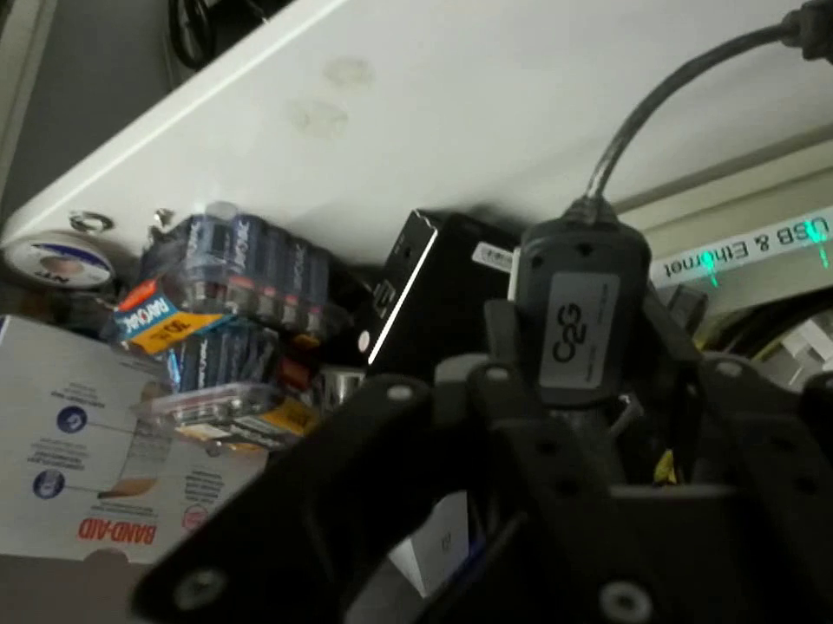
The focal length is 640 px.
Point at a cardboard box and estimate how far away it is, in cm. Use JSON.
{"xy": [57, 482], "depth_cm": 29.5}
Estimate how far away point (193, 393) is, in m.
0.280
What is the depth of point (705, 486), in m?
0.098
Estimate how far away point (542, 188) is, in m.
0.285
